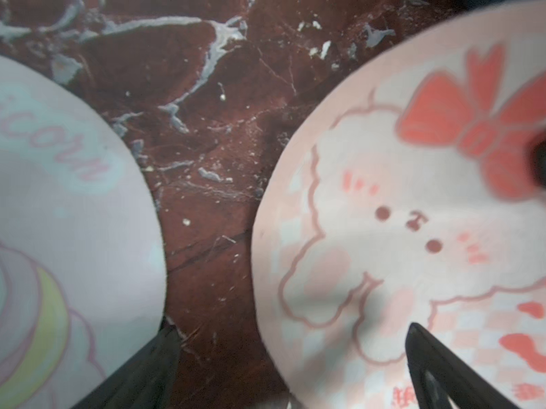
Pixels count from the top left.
[request] Report the depth value at pixel (214, 112).
A: 18cm
B: 7cm
C: 12cm
D: 29cm
[reply] C
[request] What depth would a depth sensor at the camera report for pixel (180, 327)?
A: 5cm
B: 10cm
[reply] B
[request] Could you tell me how far apart pixel (481, 158) and pixel (180, 327) really are?
A: 13cm
B: 10cm
[reply] A
[request] Which lies at a shorter distance from the camera: pixel (118, 283) or pixel (481, 158)?
A: pixel (481, 158)
B: pixel (118, 283)
[reply] A
[request] how far pixel (214, 112) from pixel (108, 327)
A: 2cm
B: 5cm
C: 10cm
D: 20cm
[reply] C
[request] How distant is pixel (391, 350) from pixel (118, 283)?
A: 12cm
B: 17cm
C: 25cm
[reply] A
[request] In this photo, does pixel (108, 327) lie less than 6.7cm from the point the shot was taken from?
A: No
B: Yes
[reply] A
